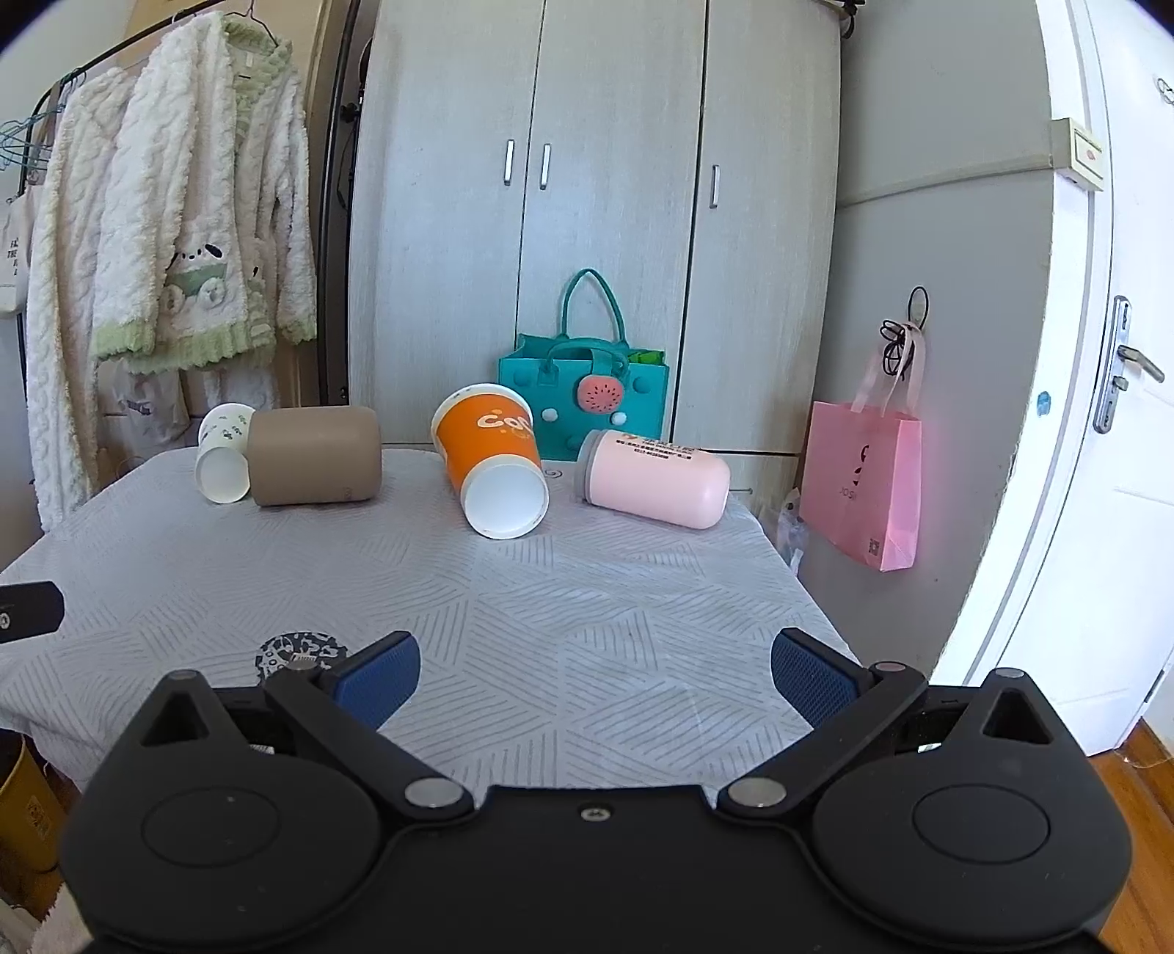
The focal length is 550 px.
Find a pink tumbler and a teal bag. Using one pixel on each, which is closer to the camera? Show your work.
Pink tumbler: pixel (633, 475), depth ≈ 40.5 cm
Teal bag: pixel (580, 385), depth ≈ 89.3 cm
Compare the depths: 40.5 < 89.3
Closer: pink tumbler
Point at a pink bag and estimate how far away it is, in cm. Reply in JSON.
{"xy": [862, 472], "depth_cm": 88.5}
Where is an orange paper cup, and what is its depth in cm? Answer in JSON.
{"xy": [483, 428], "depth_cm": 38.9}
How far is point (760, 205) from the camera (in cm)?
100.5
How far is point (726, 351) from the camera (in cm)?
113.0
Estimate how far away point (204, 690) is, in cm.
7.0
